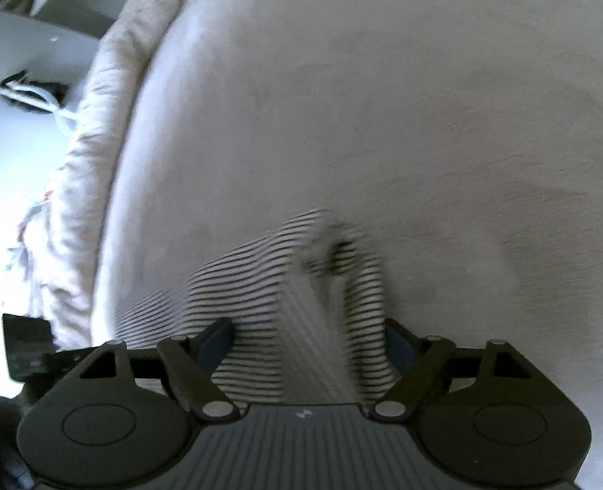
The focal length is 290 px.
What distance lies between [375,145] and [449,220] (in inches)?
2.99

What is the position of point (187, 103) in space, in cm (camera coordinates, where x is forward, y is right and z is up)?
(38.7, -17.5, 21.7)

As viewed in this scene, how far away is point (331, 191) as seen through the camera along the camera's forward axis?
0.21 meters

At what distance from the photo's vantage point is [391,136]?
0.620ft

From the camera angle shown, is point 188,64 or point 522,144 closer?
point 522,144

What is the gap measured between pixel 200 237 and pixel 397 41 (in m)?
0.26

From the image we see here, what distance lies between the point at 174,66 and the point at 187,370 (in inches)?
23.80

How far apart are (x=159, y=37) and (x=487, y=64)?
0.80 m

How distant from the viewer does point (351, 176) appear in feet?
0.67

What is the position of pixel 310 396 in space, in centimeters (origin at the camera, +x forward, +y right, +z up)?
(11.4, 0.3, -6.4)

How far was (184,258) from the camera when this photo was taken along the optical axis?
297 mm

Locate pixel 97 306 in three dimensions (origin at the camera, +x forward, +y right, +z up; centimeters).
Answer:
(45.8, -39.6, -11.4)

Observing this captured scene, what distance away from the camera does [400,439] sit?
0.149 ft

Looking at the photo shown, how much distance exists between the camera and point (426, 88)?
0.18 metres

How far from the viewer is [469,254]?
0.14 metres

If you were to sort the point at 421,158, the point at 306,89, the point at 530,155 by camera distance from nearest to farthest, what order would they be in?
the point at 530,155 → the point at 421,158 → the point at 306,89

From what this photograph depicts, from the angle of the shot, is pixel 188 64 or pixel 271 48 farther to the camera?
pixel 188 64

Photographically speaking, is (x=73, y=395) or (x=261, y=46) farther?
(x=261, y=46)

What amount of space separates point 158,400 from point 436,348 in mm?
82

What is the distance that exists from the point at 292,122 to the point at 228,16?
1.124 ft

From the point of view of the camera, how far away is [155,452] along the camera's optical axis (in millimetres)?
39

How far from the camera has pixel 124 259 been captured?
0.41 metres

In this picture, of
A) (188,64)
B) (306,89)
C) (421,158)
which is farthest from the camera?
(188,64)
